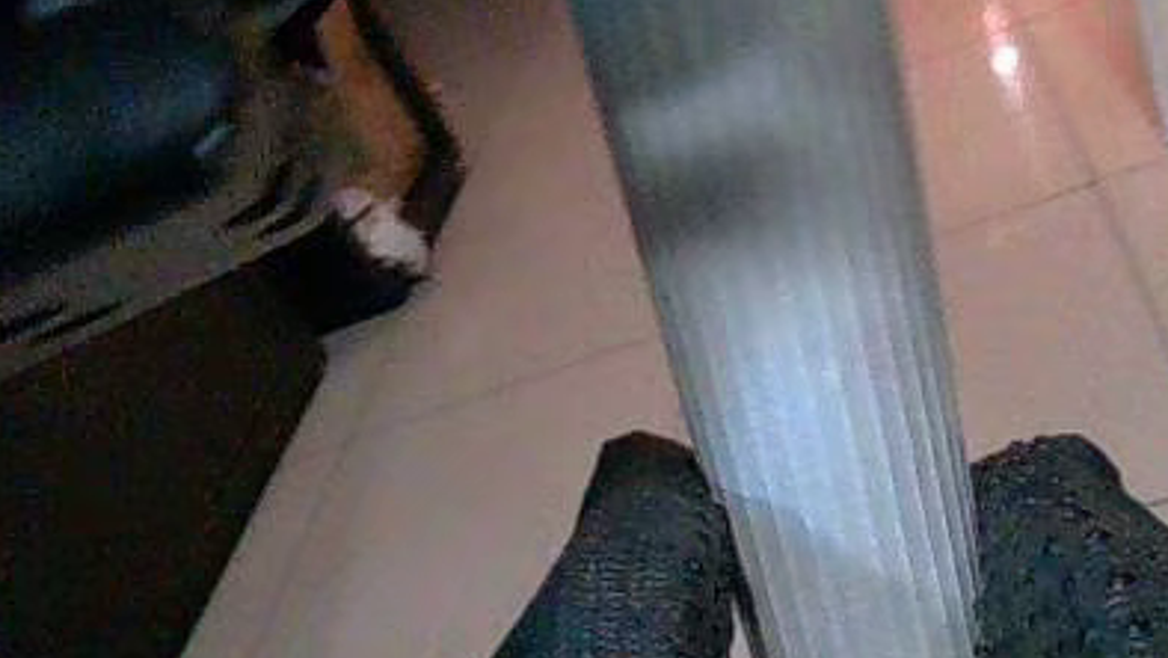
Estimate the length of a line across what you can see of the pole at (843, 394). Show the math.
Physical size: about 2.0 cm
Endpoints: (685, 420), (951, 377)
Apparent size = sqrt((951 - 685)^2 + (420 - 377)^2) = 269 px
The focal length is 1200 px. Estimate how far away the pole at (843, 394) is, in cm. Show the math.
Depth = focal length * physical size / apparent size = 1200 * 2.0 / 269 = 8.9 cm
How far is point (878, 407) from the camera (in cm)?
8.5
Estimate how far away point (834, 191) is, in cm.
7.8
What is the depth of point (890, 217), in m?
0.08
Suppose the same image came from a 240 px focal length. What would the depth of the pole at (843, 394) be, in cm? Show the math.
Depth = focal length * physical size / apparent size = 240 * 2.0 / 269 = 1.8 cm
